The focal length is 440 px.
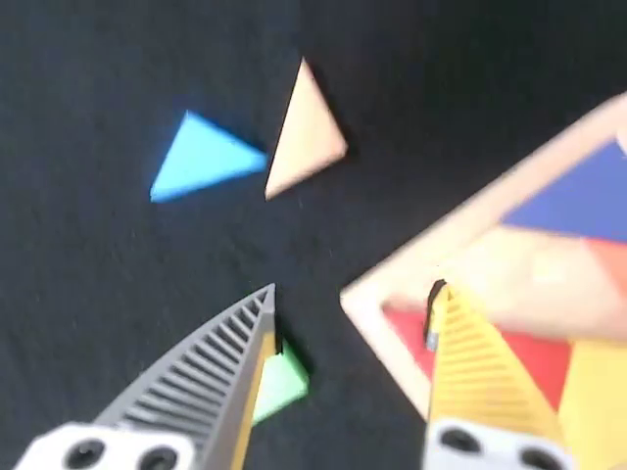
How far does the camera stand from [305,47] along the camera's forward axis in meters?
0.16

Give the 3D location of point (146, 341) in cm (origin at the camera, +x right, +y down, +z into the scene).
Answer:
(-6.4, 4.5, 18.1)

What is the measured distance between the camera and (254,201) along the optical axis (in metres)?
0.17

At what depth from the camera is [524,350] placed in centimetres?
16.2

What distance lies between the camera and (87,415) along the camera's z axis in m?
0.19

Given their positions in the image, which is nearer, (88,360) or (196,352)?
(196,352)

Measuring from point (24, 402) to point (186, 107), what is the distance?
0.15 meters

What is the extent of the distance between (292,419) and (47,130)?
14.8cm

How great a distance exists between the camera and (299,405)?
0.588 feet

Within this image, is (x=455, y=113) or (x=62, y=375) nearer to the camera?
(x=455, y=113)

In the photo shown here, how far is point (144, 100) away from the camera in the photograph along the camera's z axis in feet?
0.54

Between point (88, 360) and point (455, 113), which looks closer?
point (455, 113)

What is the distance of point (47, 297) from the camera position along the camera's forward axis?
0.18 m

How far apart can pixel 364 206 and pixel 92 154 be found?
0.10 m

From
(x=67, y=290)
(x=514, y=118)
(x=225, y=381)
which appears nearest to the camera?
(x=225, y=381)

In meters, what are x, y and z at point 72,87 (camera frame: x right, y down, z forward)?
(-0.086, -0.053, 0.167)

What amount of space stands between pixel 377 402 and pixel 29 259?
0.493ft

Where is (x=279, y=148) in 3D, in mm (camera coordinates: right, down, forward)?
(-8, -29, 157)

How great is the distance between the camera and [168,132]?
0.17 metres

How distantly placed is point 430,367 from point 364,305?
0.109ft

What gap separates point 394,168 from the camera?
159 mm

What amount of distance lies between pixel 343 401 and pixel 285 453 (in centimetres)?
3.4

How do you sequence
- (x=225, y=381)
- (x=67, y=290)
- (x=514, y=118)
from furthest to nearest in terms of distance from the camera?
(x=67, y=290) > (x=514, y=118) > (x=225, y=381)
